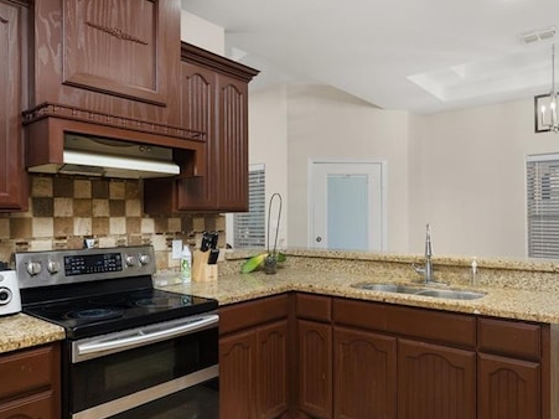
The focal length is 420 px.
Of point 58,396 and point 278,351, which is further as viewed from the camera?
point 278,351

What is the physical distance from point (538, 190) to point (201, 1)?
422 cm

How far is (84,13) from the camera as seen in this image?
1908mm

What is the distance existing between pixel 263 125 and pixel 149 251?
3.68 m

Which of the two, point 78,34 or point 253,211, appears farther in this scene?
point 253,211

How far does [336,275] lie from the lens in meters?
2.94

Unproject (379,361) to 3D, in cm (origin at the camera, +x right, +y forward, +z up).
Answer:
(53, 225, -81)

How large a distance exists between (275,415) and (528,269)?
1.64 meters

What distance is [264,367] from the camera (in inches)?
94.2

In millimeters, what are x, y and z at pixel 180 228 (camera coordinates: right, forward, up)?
(-650, 2742, -126)

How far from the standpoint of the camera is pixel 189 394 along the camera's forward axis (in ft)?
6.17

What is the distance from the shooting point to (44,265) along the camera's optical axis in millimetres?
1956

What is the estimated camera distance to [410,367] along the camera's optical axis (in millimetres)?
2148

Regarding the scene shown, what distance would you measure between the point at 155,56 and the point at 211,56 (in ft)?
1.60

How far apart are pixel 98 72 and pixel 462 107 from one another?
4.63 metres

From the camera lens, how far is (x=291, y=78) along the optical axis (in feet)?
17.6

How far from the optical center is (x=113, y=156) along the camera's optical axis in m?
2.00

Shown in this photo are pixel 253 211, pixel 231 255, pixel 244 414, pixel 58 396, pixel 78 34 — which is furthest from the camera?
pixel 253 211

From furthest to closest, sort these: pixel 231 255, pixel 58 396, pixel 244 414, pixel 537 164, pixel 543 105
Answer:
1. pixel 537 164
2. pixel 543 105
3. pixel 231 255
4. pixel 244 414
5. pixel 58 396

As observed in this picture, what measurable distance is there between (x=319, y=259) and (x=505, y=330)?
1.52m

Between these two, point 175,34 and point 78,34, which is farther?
point 175,34

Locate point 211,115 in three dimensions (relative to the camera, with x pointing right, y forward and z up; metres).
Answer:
(-0.42, 2.61, 0.58)

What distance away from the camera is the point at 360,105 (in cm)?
550
